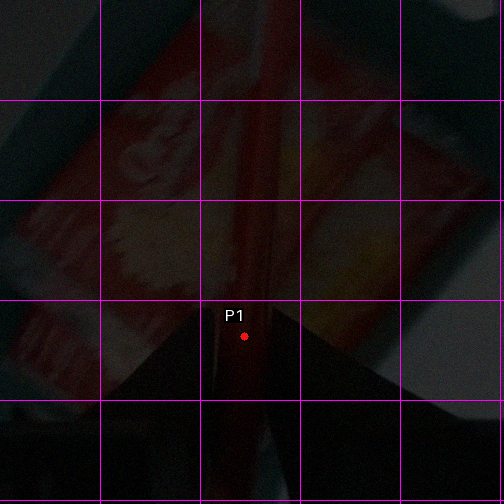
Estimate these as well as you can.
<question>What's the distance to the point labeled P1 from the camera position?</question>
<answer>Roughly 0.084 m</answer>
